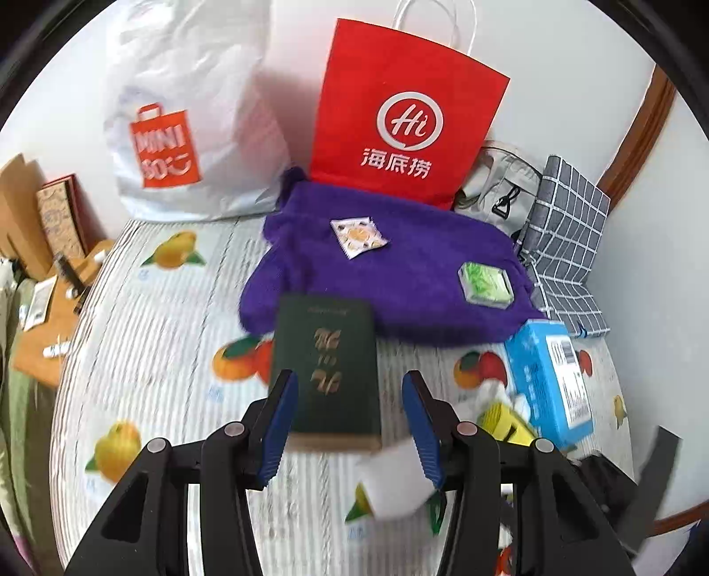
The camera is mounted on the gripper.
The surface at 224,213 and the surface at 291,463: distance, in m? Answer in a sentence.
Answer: In the real scene, the surface at 224,213 and the surface at 291,463 are separated by 0.292 meters, point to point.
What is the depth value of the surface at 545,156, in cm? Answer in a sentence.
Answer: The surface at 545,156 is at a depth of 41.0 centimeters.
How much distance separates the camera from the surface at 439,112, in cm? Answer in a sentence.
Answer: The estimated depth of the surface at 439,112 from the camera is 26.4 centimeters.
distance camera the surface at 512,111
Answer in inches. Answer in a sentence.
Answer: The surface at 512,111 lies at roughly 13.4 inches from the camera.
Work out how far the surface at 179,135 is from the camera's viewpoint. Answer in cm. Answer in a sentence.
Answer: Seen from the camera, the surface at 179,135 lies at a depth of 18.7 centimeters.
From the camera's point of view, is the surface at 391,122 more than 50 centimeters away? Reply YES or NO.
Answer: NO
